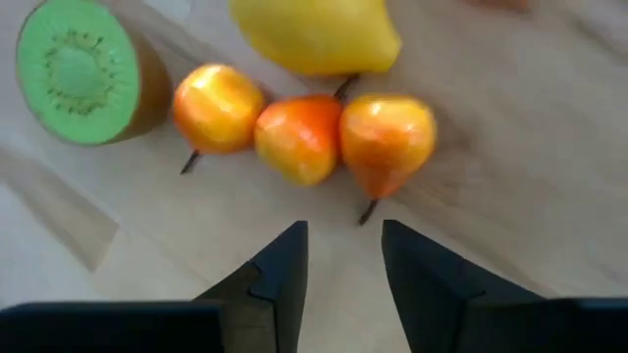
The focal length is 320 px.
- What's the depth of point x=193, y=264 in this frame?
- 146mm.
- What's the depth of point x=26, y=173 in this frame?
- 158mm.
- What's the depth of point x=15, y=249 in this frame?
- 166mm.
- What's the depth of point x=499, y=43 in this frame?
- 111mm.
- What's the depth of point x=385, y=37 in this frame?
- 99mm.
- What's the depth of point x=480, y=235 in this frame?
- 121mm.
